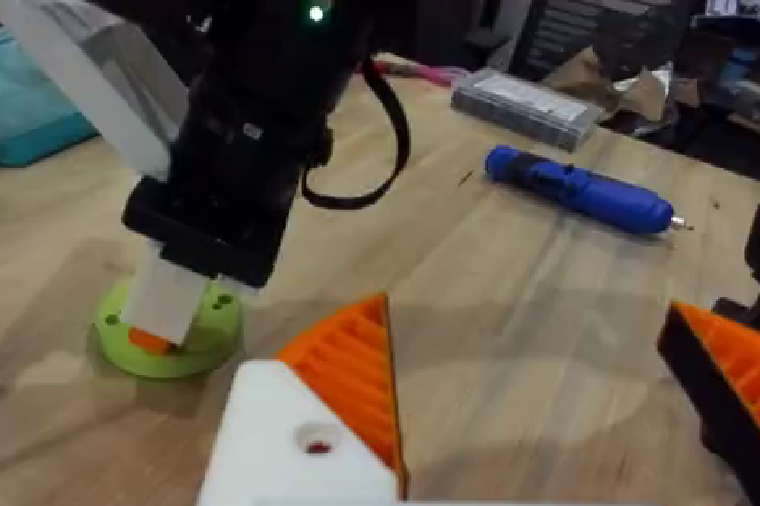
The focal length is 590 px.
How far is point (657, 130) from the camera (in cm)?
156.2
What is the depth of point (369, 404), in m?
0.167
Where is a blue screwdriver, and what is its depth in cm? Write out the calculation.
Location: (586, 186)
Edge pixels: (483, 162), (685, 226)
Apparent size = √((685 - 483)² + (226 - 162)²) = 212 px
Real size ≈ 23.1 cm
Distance from the camera = focal length · real size / apparent size = 590 · 23.1 / 212 = 64.3 cm
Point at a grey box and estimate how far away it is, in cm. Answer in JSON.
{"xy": [529, 104], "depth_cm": 80.1}
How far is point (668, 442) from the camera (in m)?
0.396
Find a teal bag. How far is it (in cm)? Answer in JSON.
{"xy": [4, 97], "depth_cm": 49.1}
